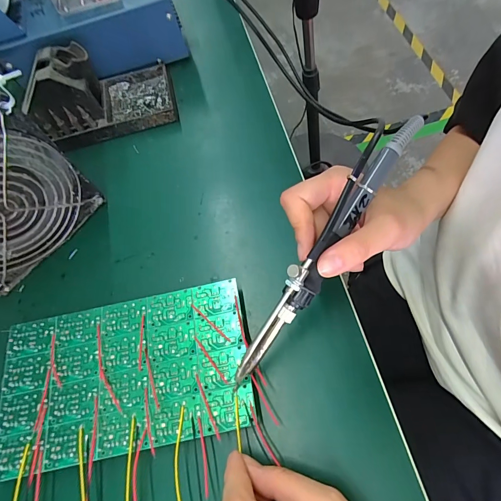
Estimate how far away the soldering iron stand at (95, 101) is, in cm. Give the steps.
Edge pixels: (21, 105), (176, 105)
True size parallel to the image plane ≈ 15.6 cm
Size in pixels = 176 - 21 = 155 px
Focal length ≈ 340 px
Depth = focal length · true size / size in pixels = 340 · 15.6 / 155 = 34.2 cm
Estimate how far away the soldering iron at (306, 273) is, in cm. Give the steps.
Edge pixels: (401, 127), (236, 388)
True size parallel to the image plane ≈ 19.2 cm
Size in pixels = √((401 - 236)² + (388 - 127)²) = 309 px
Depth = focal length · true size / size in pixels = 340 · 19.2 / 309 = 21.1 cm
